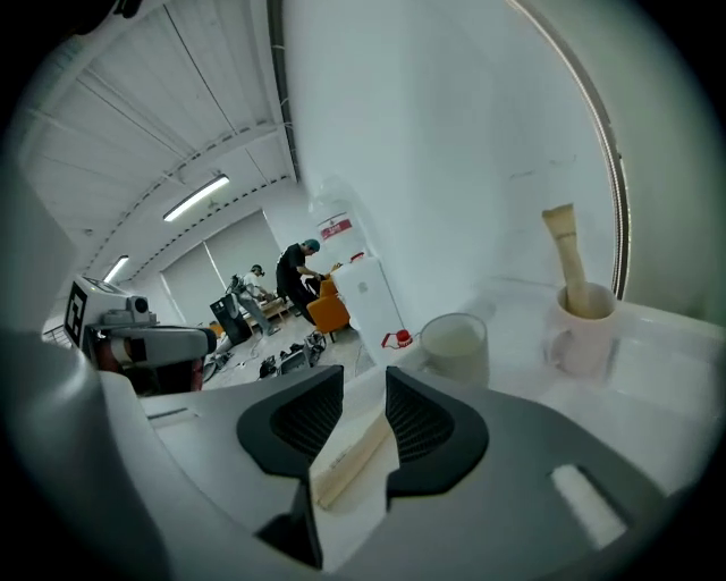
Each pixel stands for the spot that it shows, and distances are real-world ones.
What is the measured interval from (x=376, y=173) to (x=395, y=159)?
0.155m

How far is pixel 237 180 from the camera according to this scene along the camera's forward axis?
2556 millimetres

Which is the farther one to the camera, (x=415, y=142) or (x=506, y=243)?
(x=415, y=142)

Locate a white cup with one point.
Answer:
[584, 330]

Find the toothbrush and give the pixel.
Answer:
[353, 459]

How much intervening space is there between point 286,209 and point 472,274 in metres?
4.215

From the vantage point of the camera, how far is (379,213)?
745 millimetres

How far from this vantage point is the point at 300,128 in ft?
4.487

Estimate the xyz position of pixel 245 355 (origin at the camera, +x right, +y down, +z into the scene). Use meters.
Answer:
(-2.156, 1.317, 2.640)

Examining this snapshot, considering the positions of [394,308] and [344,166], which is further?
[394,308]

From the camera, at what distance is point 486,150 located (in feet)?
0.696

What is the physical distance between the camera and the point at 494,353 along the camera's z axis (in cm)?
22.9

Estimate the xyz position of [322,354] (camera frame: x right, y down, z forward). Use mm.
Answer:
(-450, 782, 1784)

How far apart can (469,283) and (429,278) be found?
193 mm

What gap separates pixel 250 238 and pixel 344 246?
3.832 metres

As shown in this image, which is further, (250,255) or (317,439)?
(250,255)

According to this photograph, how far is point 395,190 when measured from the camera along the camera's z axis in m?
0.538

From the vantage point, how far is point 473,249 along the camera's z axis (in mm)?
354

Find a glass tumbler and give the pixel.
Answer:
(457, 340)

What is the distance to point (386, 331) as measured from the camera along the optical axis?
3.735ft
